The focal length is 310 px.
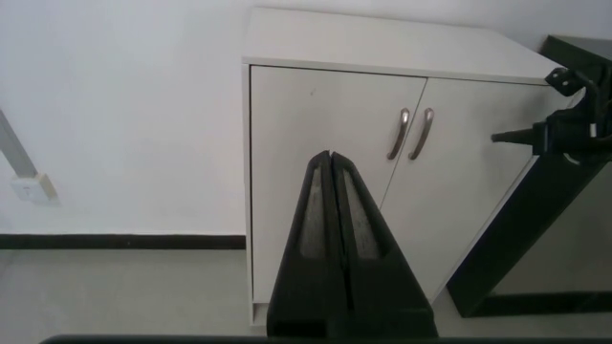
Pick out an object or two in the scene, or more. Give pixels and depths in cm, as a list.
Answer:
- cabinet (383, 134): 43.8 cm

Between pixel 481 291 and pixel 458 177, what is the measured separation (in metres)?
0.47

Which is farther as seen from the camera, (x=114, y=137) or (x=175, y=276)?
(x=175, y=276)

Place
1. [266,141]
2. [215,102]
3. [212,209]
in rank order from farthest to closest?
[212,209] > [215,102] > [266,141]

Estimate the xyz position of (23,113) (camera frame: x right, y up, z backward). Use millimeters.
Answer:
(-588, 130, -648)

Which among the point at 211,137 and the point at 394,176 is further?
the point at 211,137

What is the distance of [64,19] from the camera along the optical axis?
54.9 cm

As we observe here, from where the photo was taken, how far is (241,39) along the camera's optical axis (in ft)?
1.93

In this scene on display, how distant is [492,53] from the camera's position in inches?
18.76

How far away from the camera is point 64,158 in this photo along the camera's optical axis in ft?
2.37

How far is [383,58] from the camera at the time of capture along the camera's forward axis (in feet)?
1.29

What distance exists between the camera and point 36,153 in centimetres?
70.9

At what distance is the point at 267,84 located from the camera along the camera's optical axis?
1.217ft

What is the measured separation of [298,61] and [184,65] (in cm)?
35.2

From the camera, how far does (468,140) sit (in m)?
0.46

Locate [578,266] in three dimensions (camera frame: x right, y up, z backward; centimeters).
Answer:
(66.9, -22.3, -75.3)

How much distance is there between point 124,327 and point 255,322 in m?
0.32

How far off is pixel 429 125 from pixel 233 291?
0.69 metres
